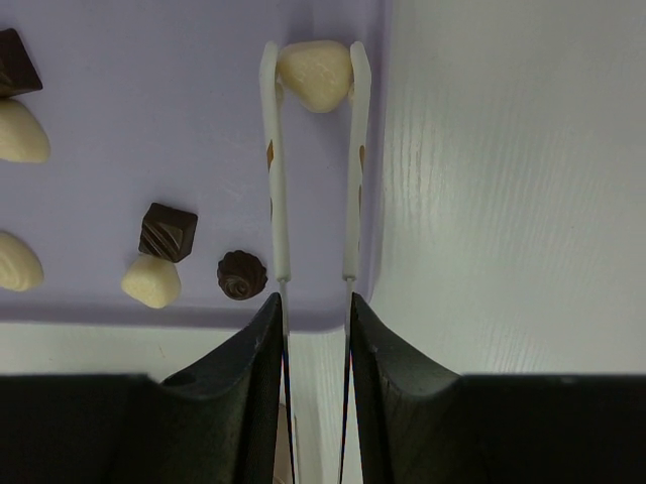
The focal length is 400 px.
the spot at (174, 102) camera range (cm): 19.5
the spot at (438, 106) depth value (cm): 19.1
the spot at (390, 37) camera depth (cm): 17.6
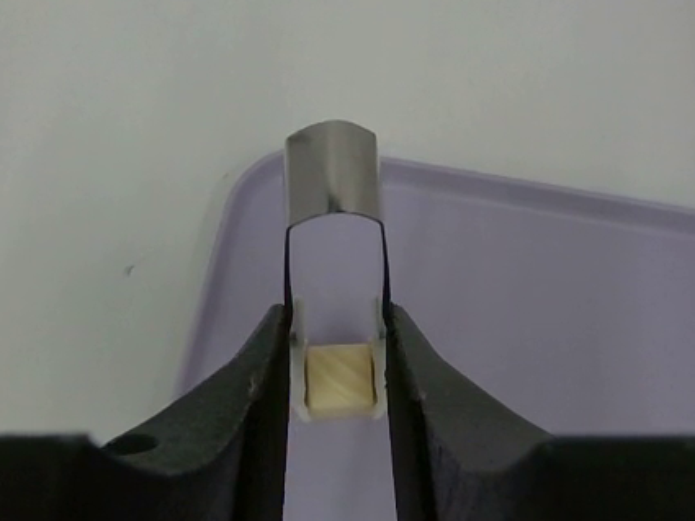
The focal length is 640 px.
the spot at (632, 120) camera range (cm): 29.9
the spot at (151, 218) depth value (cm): 27.7
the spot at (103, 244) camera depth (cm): 27.2
